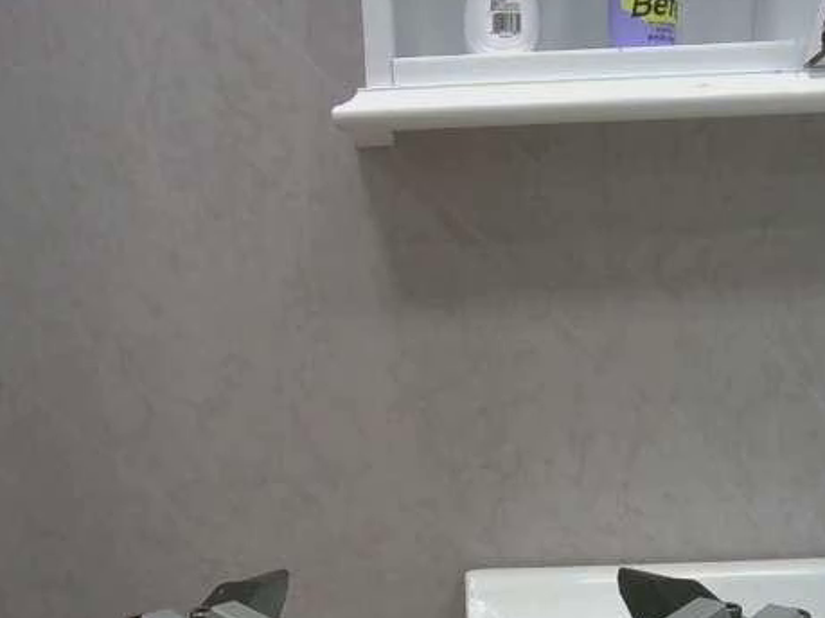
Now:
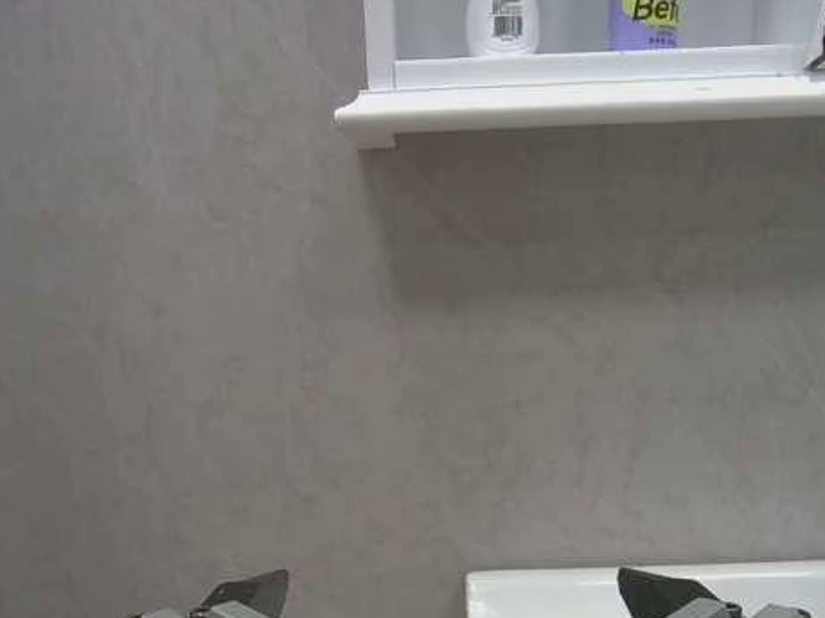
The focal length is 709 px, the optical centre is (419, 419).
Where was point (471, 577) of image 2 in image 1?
[471, 575]
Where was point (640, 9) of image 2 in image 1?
[639, 6]
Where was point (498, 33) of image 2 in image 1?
[497, 30]
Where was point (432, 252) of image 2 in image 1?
[431, 250]
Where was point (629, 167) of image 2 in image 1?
[628, 165]
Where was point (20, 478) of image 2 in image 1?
[19, 478]
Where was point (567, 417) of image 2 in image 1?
[566, 416]
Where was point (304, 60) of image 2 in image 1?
[302, 58]
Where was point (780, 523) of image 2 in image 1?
[780, 521]
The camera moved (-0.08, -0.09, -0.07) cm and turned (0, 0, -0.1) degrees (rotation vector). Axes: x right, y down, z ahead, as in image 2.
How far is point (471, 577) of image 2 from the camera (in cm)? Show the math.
Match in image 1: (471, 575)
Lens distortion: small
With the camera's turn undone = (471, 575) rotated by (0, 0, 0.1) degrees = (471, 575)
Parallax in y = 575 − 577 = -2 px, too small to triangulate
Depth by eye ≈ 62.6 cm
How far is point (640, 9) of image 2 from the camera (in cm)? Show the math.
Match in image 1: (639, 6)
Lens distortion: small
With the camera's turn undone = (639, 6) rotated by (0, 0, 0.1) degrees = (640, 6)
Parallax in y = 6 − 9 = -3 px, too small to triangulate
Depth by eye ≈ 45.0 cm
